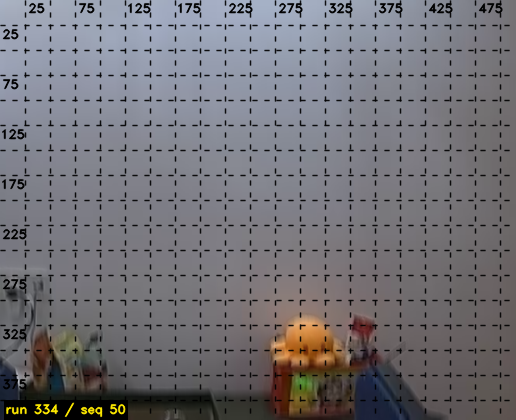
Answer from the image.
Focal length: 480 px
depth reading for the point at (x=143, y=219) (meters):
1.5
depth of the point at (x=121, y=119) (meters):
1.5
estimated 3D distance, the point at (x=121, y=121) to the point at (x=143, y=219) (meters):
0.3
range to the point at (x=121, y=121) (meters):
1.5
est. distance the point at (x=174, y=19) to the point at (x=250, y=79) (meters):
0.3
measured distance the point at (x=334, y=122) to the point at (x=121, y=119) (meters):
0.7
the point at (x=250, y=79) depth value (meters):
1.5
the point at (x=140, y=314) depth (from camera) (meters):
1.5
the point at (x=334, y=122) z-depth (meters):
1.5
